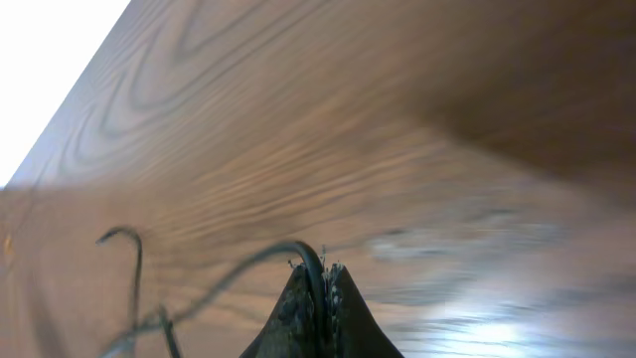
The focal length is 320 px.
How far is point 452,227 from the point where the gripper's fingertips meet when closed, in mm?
86

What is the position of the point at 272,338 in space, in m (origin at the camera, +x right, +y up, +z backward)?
(-0.008, -0.031, -0.061)

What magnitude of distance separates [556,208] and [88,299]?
572 millimetres

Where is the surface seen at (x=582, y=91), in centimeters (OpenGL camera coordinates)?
(10.0, 3.2, -11.9)

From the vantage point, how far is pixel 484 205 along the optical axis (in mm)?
141

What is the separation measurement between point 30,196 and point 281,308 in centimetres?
83.2

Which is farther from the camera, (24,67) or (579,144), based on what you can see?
(24,67)

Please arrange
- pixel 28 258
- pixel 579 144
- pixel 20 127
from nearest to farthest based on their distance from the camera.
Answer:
1. pixel 579 144
2. pixel 20 127
3. pixel 28 258

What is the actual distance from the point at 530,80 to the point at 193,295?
0.969 ft

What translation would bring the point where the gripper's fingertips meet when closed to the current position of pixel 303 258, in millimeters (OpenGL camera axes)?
(-7, -17, -113)

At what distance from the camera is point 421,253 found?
0.524 feet

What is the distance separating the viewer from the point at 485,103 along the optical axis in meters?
0.140

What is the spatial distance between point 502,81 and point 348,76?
78 millimetres

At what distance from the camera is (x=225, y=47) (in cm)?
24.9

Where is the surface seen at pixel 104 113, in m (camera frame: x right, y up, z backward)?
(-0.264, 0.079, -0.402)

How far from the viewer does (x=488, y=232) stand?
141 mm

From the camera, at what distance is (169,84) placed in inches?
11.87

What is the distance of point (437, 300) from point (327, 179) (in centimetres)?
8.7

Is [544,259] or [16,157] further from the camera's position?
[16,157]

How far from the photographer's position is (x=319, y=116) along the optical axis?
19.6 centimetres

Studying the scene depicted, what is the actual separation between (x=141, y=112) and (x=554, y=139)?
0.355 m

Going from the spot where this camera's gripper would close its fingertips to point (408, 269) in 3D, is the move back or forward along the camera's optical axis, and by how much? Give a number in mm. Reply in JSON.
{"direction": "forward", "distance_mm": 69}

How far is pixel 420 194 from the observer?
0.522ft

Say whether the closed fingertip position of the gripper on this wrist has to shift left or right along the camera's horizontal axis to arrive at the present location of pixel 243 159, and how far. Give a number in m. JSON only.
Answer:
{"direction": "left", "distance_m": 0.053}

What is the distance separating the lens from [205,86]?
267 millimetres

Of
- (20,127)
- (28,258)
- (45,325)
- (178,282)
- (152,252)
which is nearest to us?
(178,282)

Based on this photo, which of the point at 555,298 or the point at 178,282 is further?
the point at 178,282
